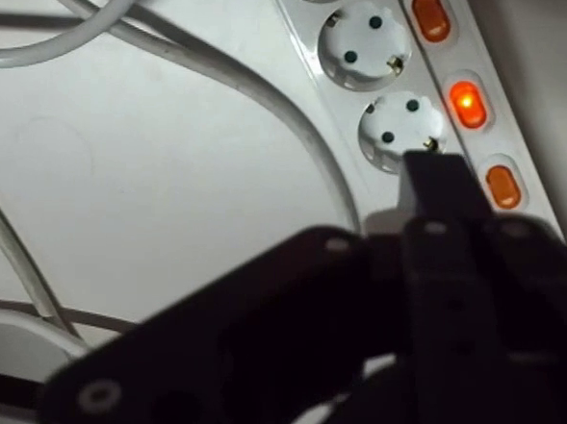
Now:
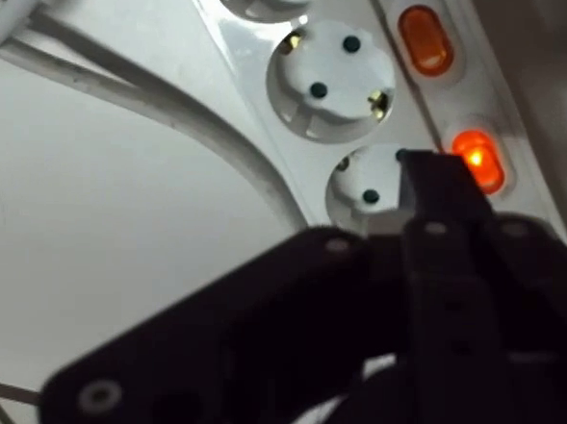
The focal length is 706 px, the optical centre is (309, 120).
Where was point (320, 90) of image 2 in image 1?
[351, 57]
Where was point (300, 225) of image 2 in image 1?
[330, 166]
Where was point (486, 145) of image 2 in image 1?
[474, 91]
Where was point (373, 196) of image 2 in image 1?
[390, 137]
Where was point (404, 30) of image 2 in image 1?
[416, 9]
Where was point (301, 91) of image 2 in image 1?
[338, 58]
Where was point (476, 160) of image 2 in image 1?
[466, 103]
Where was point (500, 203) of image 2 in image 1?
[483, 140]
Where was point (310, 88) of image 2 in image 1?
[344, 55]
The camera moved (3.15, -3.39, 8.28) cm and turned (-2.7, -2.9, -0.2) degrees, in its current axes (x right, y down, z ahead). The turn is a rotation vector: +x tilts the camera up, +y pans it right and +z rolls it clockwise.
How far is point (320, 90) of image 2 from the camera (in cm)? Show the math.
Same point in image 1: (351, 57)
Lens distortion: small
Without the rotation = (351, 57) rotated by (2.7, 2.9, 0.2) degrees = (388, 23)
Parallax in x = 388 − 320 = 68 px
Pixels from centre = 388 − 309 = 79 px
Depth = (focal length × move right − pixels from centre × move ahead) ÷ parallax = (706 × 3.15 − 79 × 8.28) ÷ 68 = (2223.9 − 654.12) ÷ 68 = 1569.78 ÷ 68 = 23.1 cm
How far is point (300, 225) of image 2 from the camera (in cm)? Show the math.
Same point in image 1: (330, 166)
Lens distortion: small
Without the rotation = (330, 166) rotated by (2.7, 2.9, 0.2) degrees = (366, 133)
Parallax in y = 133 − 225 = -92 px
Pixels from centre = 133 − 120 = 13 px
Depth = (focal length × move down − pixels from centre × move ahead) ÷ parallax = (706 × (-3.39) − 13 × 8.28) ÷ (-92) = (-2393.34 − 107.64) ÷ (-92) = -2500.98 ÷ (-92) = 27.2 cm
